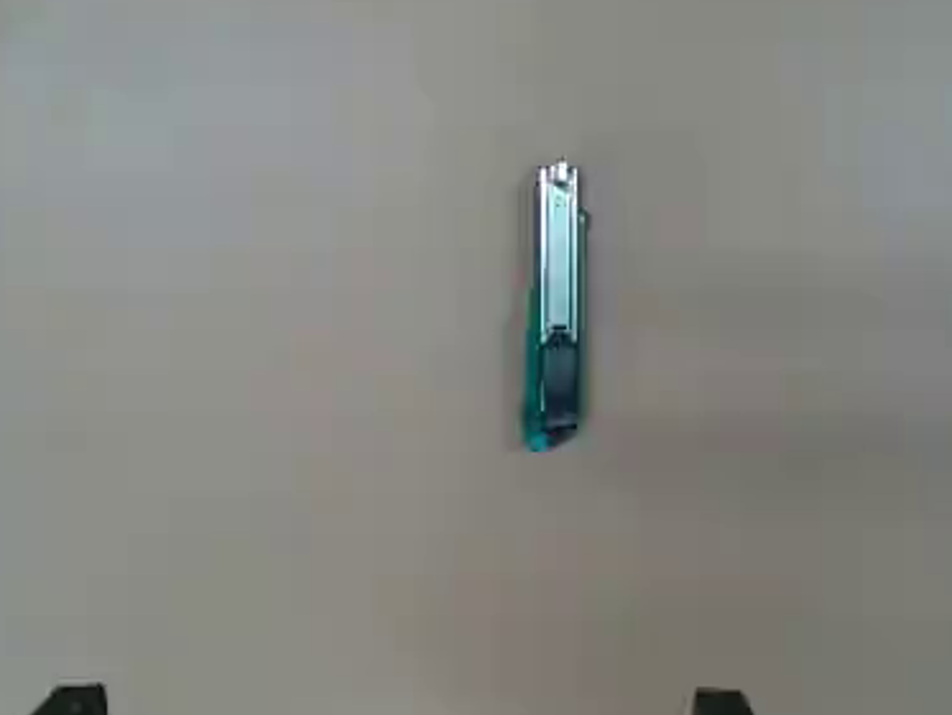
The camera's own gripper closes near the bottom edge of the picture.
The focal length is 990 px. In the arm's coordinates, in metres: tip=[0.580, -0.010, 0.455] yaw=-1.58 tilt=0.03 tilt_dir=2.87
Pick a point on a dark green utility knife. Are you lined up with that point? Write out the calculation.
Dark green utility knife: at (552, 371)
Going straight down, the gripper lands at: (464, 348)
Error right in the image ≈ 0.053 m
Error up in the image ≈ -0.013 m
Image right, in the arm's axes = (cos(yaw), sin(yaw)) = (cos(-1.58), sin(-1.58)) = (-0.009, -1.000)
Image up, in the arm's axes = (-sin(yaw), cos(yaw)) = (1.000, -0.009)
Move = error right × image right + error up × image up = 0.053 × (-0.009, -1.000) + (-0.013) × (1.000, -0.009) = (-0.013, -0.053) m
Goal = tip + move = (0.580, -0.010) + (-0.013, -0.053) = (0.567, -0.063) m
Distance to move = √((-0.013)² + (-0.053)²) = 0.055 m
Lined up (within 0.02 m)? 0.055 ≥ 0.02, so no
